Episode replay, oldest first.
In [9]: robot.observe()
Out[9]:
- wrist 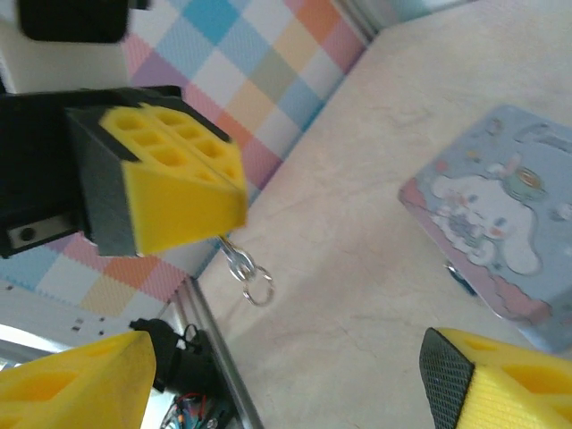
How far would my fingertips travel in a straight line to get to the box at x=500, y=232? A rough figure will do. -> My estimate: 0.23 m.
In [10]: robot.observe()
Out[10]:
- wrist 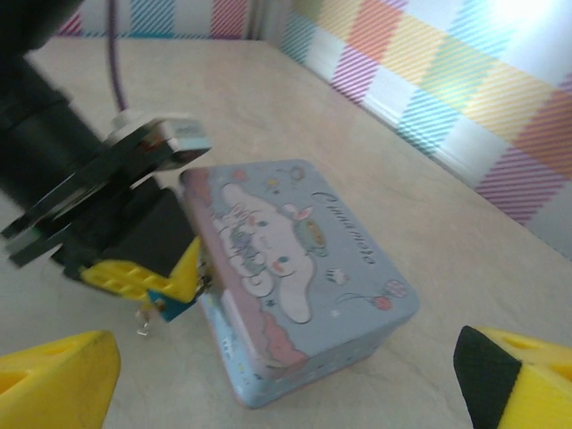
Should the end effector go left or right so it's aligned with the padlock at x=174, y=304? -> Easy: left.
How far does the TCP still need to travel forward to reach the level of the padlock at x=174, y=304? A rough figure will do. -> 0.10 m more.
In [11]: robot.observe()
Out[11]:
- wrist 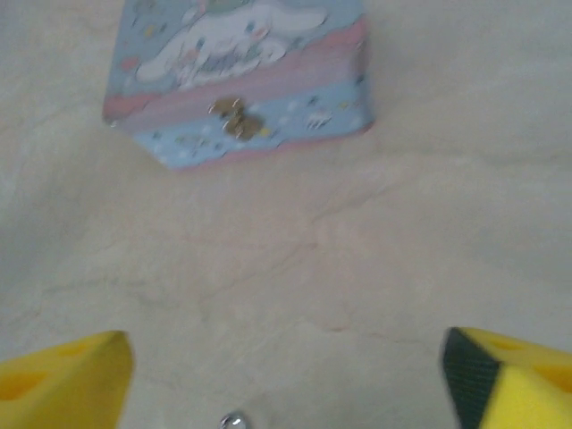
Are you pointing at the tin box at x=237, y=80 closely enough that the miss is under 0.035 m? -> No
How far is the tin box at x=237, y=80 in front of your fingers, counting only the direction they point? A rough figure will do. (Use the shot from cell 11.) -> About 0.15 m along the axis.
